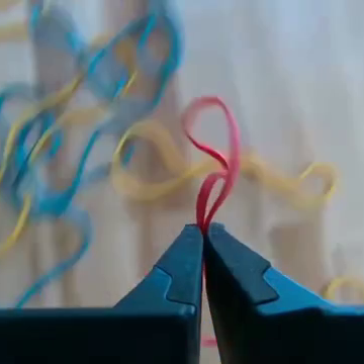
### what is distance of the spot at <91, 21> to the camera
208 mm.

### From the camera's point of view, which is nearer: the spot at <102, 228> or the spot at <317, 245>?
The spot at <102, 228>.

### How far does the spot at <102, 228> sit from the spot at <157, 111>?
80 mm.

